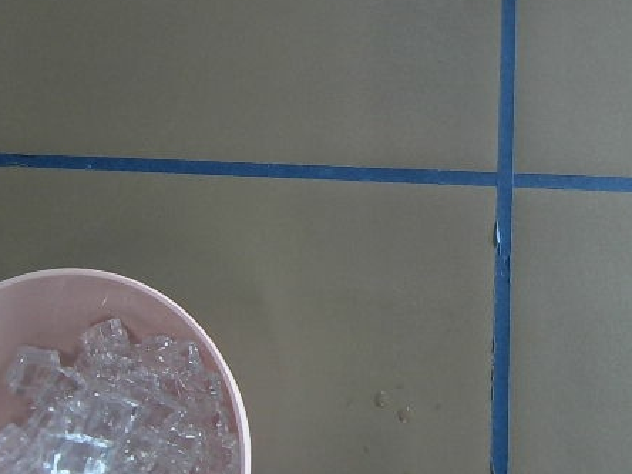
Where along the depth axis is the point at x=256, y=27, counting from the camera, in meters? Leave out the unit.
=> 0.488
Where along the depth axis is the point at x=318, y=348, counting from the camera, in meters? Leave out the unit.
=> 0.423
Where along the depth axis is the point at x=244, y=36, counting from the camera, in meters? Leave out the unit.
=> 0.488
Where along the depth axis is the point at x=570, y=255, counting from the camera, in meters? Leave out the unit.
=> 0.413
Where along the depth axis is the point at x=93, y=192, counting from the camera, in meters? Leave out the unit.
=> 0.475
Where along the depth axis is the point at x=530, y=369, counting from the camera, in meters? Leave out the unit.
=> 0.400
